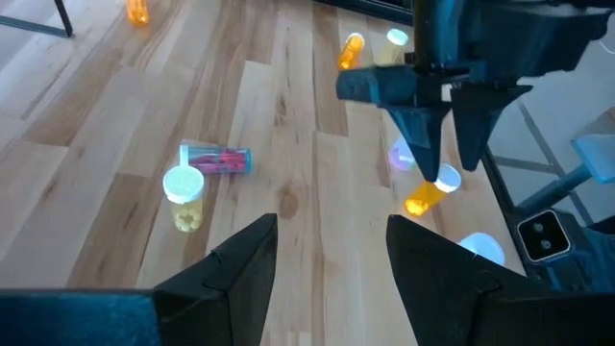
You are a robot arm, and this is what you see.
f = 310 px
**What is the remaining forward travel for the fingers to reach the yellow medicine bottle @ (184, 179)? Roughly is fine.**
11 centimetres

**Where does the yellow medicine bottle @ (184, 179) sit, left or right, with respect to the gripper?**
left

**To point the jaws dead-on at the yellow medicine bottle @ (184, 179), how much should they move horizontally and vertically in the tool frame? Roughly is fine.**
left 10 centimetres; down 2 centimetres

